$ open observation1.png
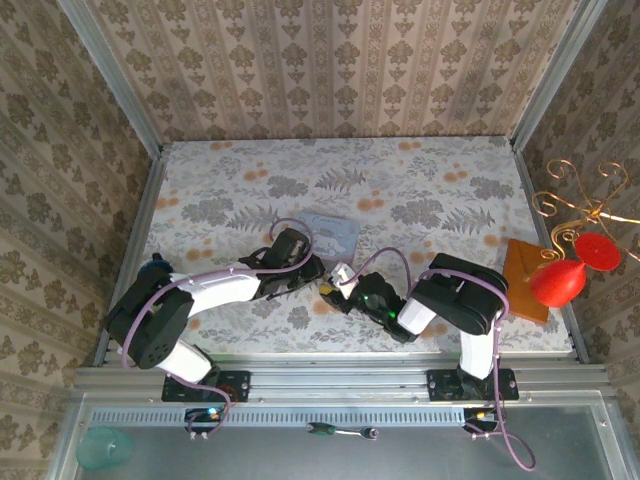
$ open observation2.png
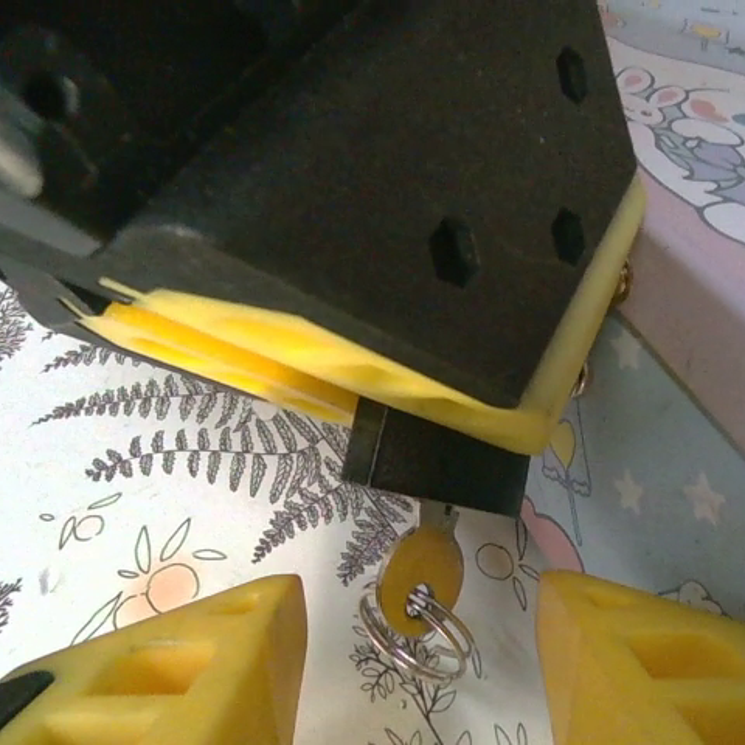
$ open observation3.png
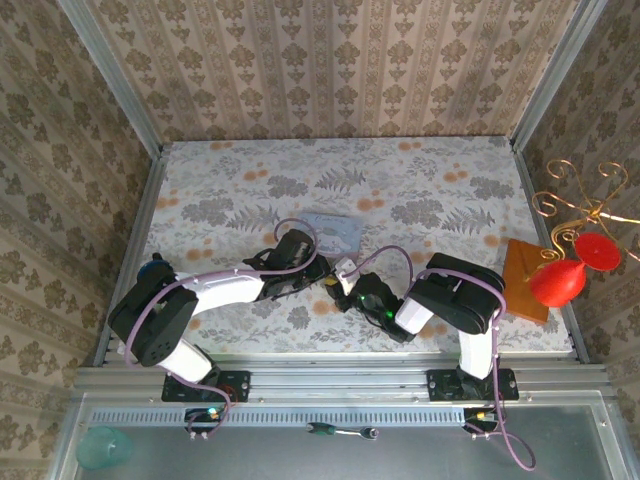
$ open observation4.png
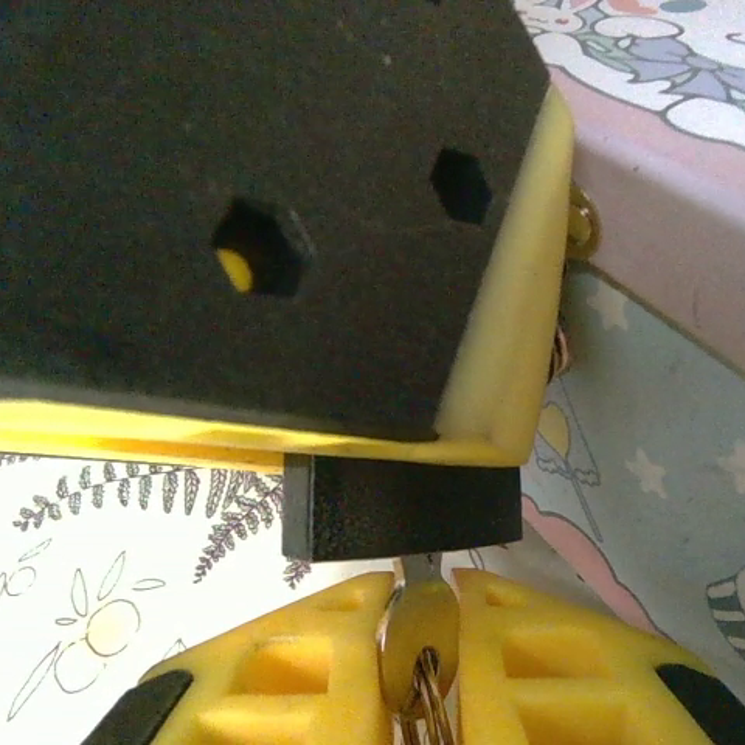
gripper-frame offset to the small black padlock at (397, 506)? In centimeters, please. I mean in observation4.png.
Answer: left: 0.3, up: 3.1 and back: 1.7
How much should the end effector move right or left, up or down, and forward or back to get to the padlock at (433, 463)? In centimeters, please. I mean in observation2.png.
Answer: right: 0.1, up: 2.6 and back: 0.1
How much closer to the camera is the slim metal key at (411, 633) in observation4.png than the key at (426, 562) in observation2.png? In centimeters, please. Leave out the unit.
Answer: 2.1
